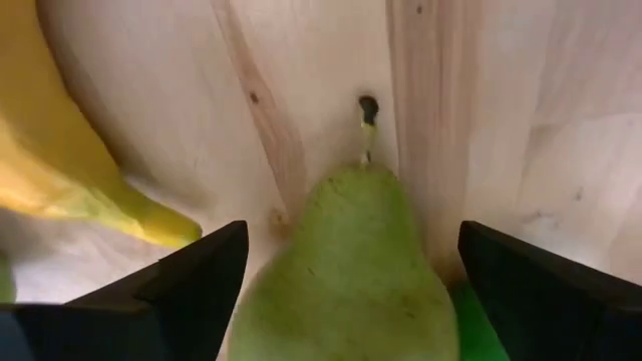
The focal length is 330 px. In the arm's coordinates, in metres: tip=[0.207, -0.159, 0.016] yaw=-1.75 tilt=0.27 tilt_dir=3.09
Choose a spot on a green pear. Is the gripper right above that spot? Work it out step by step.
Green pear: pixel (346, 301)
Going straight down, the gripper lands at: (353, 240)
Offset right in the picture: about -0.005 m
Offset up in the picture: about 0.000 m
Picture right, in the arm's axes = (cos(yaw), sin(yaw)) = (cos(-1.75), sin(-1.75)) = (-0.178, -0.984)
Picture up, in the arm's axes = (-sin(yaw), cos(yaw)) = (0.984, -0.178)
Move = offset right * picture right + offset up * picture up = -0.005 * (-0.178, -0.984) + 0.000 * (0.984, -0.178) = (0.001, 0.005) m
Target = tip + move = (0.207, -0.159) + (0.001, 0.005) = (0.208, -0.154) m
Length of the move = sqrt(0.001^2 + 0.005^2) = 0.005 m
Lined up (within 0.02 m)? 0.005 < 0.02, so yes
